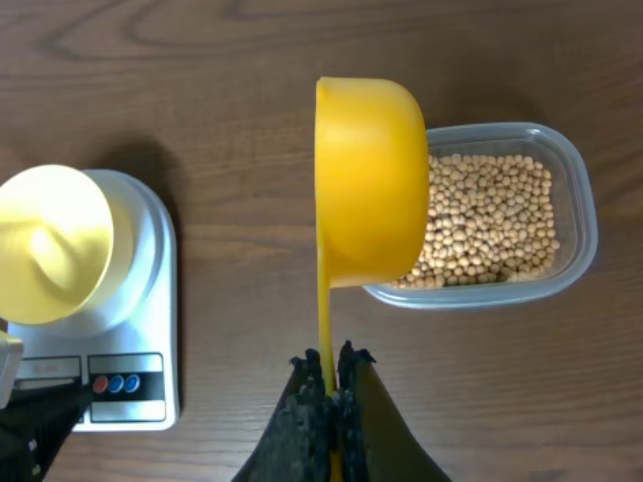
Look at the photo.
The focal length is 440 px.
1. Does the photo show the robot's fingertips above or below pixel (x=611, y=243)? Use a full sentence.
In the photo, the robot's fingertips are below pixel (x=611, y=243).
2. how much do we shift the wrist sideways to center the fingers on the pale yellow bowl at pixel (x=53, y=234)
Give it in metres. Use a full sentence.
Laterally, the pale yellow bowl at pixel (x=53, y=234) lies away from the gripper tips by 0.224 metres left.
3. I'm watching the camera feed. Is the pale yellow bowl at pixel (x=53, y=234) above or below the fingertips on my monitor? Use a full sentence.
In the picture, the pale yellow bowl at pixel (x=53, y=234) is above the fingertips.
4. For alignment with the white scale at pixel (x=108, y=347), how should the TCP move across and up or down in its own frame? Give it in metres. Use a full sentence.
The alignment correction needed for the white scale at pixel (x=108, y=347) in the end effector's frame is 0.176 metres left and 0.164 metres down.
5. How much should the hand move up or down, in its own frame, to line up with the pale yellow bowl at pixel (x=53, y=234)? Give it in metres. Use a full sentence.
For the arm to point straight at the pale yellow bowl at pixel (x=53, y=234), its up/down shift in the gripper's frame is 0.081 metres down.
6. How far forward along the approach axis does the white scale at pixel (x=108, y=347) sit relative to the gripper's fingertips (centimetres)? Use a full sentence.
Counting only the direction the gripper points, the white scale at pixel (x=108, y=347) is ahead of the jaw tips by 21.8 centimetres.
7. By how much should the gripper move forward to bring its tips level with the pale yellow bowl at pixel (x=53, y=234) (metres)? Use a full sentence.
The forward distance from the fingertips along the gripper's axis to the pale yellow bowl at pixel (x=53, y=234) is 0.260 metres.
